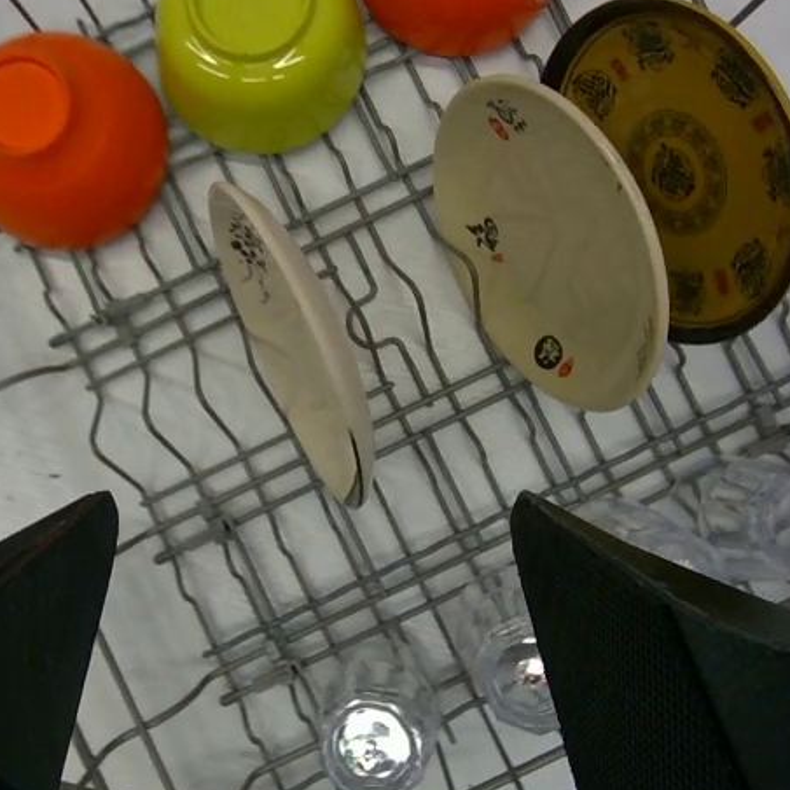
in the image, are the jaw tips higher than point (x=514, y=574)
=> Yes.
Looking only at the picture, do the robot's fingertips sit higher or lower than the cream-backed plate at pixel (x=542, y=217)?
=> The robot's fingertips are lower in the picture.
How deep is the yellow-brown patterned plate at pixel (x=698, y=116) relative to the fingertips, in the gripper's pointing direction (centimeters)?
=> Something like 17.8 cm.
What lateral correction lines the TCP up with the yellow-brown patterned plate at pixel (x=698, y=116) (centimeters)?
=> Something like 15.3 cm right.
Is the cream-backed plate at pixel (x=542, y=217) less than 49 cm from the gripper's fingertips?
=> Yes
